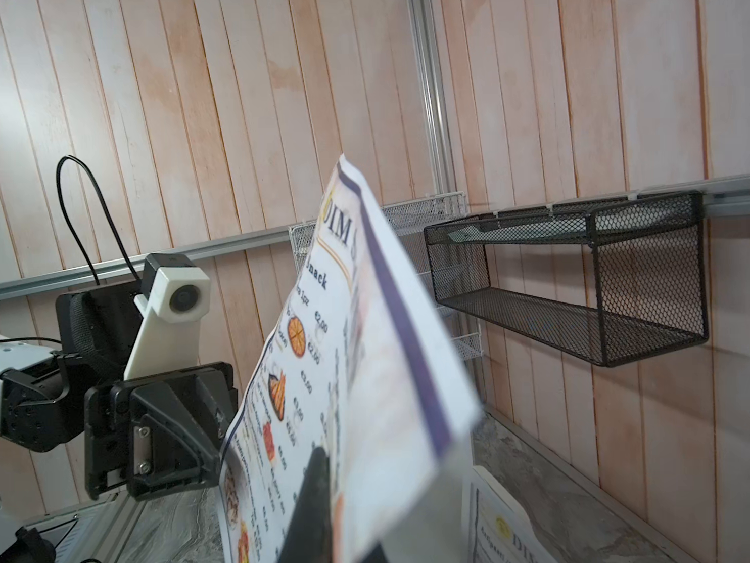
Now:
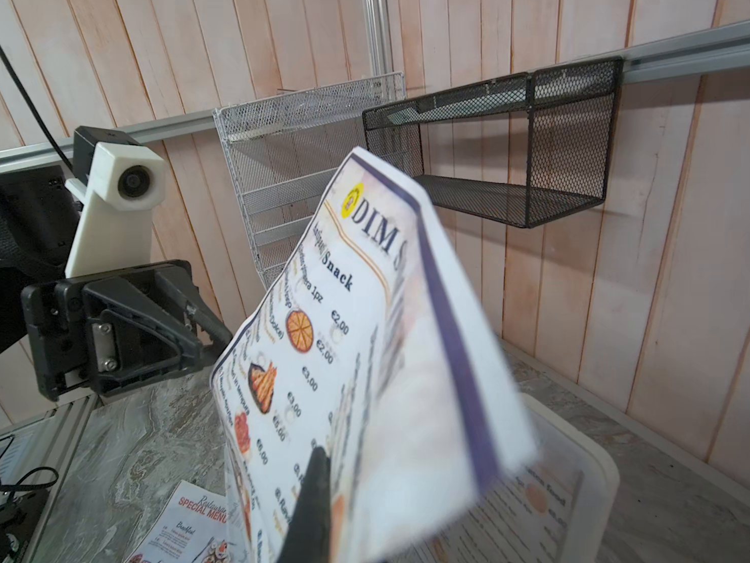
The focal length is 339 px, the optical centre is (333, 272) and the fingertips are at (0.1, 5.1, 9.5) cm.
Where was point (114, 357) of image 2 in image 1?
[149, 461]
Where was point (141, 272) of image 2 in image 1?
[184, 377]
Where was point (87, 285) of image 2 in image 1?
[135, 390]
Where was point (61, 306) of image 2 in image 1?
[112, 408]
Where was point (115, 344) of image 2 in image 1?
[151, 447]
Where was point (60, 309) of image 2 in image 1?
[111, 411]
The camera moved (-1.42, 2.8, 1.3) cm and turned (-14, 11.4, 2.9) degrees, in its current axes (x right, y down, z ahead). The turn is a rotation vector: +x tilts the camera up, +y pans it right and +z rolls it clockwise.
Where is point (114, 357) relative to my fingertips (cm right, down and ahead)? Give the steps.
In image 1: (149, 461)
Lens distortion: small, but non-square pixels can throw off triangulation
Depth by eye ≈ 19.9 cm
Right of the camera ≈ -12.8 cm
Down from the camera ≈ 4.7 cm
Offset = (right, down, depth) - fingertips = (-12.8, 4.7, 19.9) - (0.1, 5.1, 9.5) = (-12.9, -0.4, 10.4) cm
Would the fingertips close on that exact spot? no
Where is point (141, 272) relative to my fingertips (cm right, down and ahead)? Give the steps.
In image 1: (184, 377)
Lens distortion: small, but non-square pixels can throw off triangulation
Depth by eye ≈ 21.0 cm
Right of the camera = (x - centre x) * depth / focal length = (141 - 333) * 21.0 / 339 = -11.9 cm
Down from the camera = (y - centre y) * depth / focal length = (272 - 272) * 21.0 / 339 = 0.0 cm
Offset = (right, down, depth) - fingertips = (-11.9, 0.0, 21.0) - (0.1, 5.1, 9.5) = (-12.0, -5.1, 11.5) cm
Would the fingertips close on that exact spot? no
